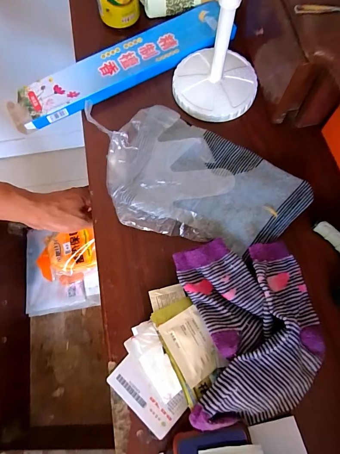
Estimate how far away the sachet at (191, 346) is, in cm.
30.8
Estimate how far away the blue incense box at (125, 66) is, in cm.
44.0
